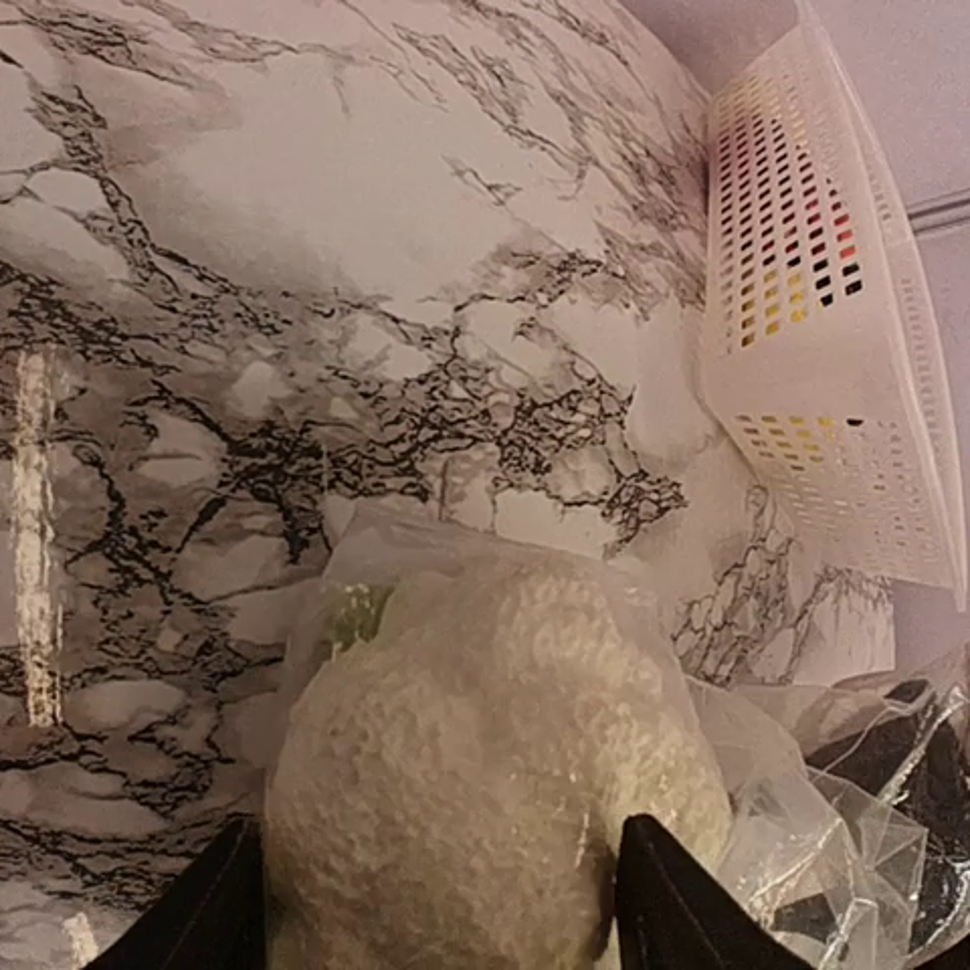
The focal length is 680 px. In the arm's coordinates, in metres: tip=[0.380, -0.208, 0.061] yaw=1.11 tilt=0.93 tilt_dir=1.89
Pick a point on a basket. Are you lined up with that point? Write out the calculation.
Basket: pixel (823, 378)
Going straight down, the gripper lands at: (441, 852)
Offset right in the image ~ 0.201 m
Offset up in the image ~ 0.122 m
Image right, in the arm's axes = (cos(yaw), sin(yaw)) = (cos(1.11), sin(1.11)) = (0.445, 0.896)
Image up, in the arm's axes = (-sin(yaw), cos(yaw)) = (-0.896, 0.445)
Move = offset right * image right + offset up * image up = 0.201 * (0.445, 0.896) + 0.122 * (-0.896, 0.445) = (-0.020, 0.234) m
New position = tip + move = (0.380, -0.208) + (-0.020, 0.234) = (0.360, 0.026) m
Length of the move = sqrt((-0.020)**2 + 0.234**2) = 0.235 m
Lined up (within 0.02 m)? 0.235 >= 0.02, so no
